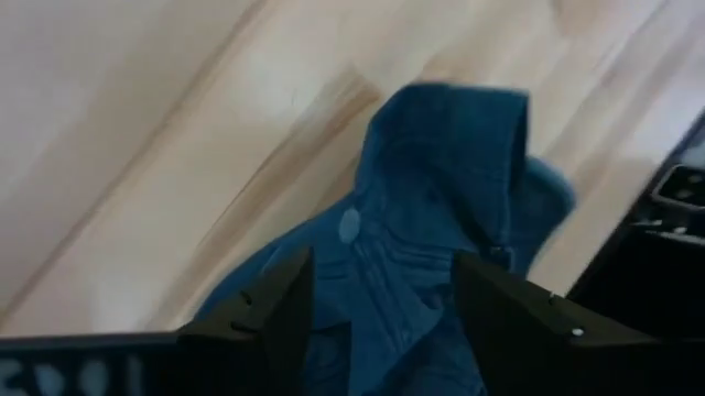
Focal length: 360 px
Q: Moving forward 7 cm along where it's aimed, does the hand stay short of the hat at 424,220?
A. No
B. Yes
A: B.
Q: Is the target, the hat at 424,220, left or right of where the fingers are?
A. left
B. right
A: B.
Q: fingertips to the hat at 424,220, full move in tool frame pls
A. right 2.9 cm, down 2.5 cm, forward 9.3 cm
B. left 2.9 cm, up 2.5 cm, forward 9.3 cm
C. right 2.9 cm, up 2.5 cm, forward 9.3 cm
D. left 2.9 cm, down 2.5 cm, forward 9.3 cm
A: A.
